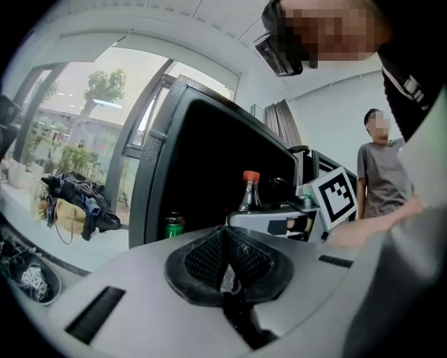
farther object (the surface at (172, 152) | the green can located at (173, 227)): The green can located at (173, 227)
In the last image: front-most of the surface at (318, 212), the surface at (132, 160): The surface at (318, 212)
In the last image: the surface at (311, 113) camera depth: 127.0 cm
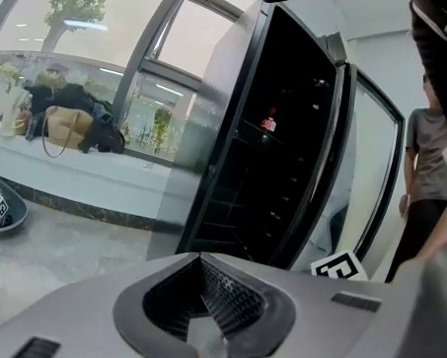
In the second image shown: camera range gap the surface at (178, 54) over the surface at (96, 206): 28.1 cm
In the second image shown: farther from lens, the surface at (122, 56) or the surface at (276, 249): The surface at (122, 56)
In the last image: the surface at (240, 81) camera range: 26.9 cm
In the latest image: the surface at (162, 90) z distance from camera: 98.0 cm
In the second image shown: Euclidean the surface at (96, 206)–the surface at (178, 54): 128.6 cm
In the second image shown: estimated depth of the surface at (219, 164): 28.8 cm
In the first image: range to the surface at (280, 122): 77.1 cm
